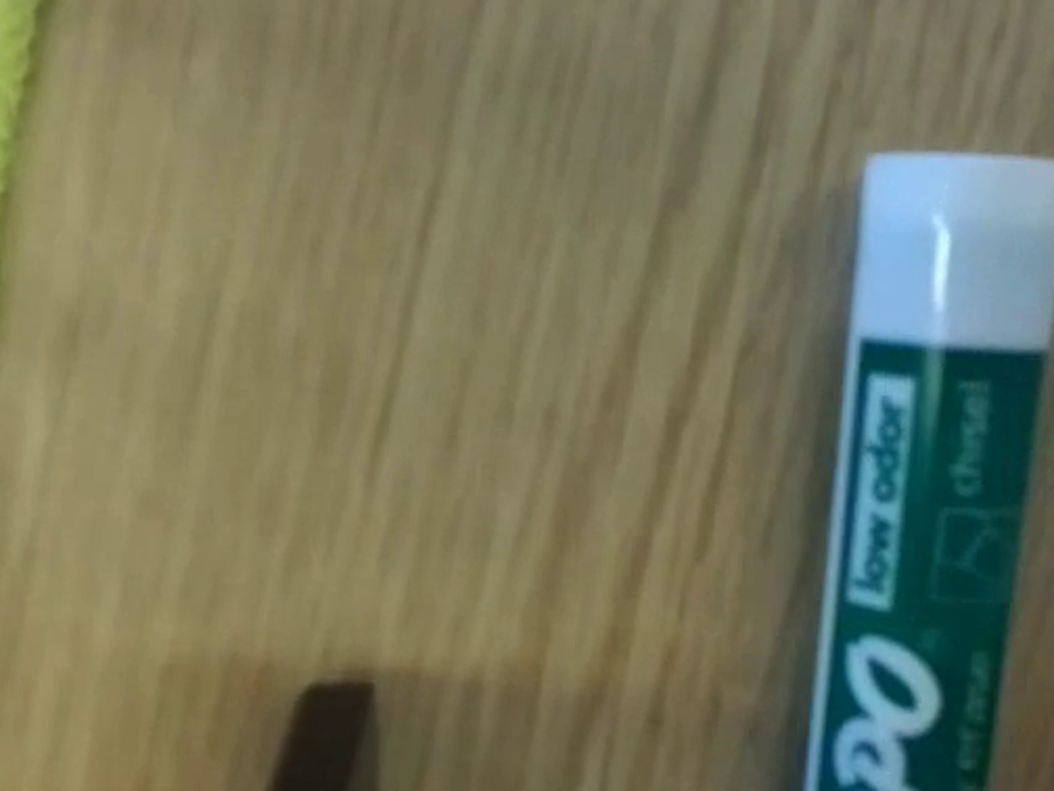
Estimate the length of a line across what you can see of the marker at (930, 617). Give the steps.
Actual span ≈ 1.7 cm
Endpoints: (820, 602), (1009, 628)
Span in the image = sqrt((1009 - 820)^2 + (628 - 602)^2) = 191 px
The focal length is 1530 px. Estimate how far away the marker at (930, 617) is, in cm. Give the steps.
Depth = focal length * actual span / span in the image = 1530 * 1.7 / 191 = 13.6 cm
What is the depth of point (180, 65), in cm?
14.6
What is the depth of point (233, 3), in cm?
14.5
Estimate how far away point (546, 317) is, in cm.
15.3
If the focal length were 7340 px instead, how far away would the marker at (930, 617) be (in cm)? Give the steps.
Depth = focal length * actual span / span in the image = 7340 * 1.7 / 191 = 65.3 cm
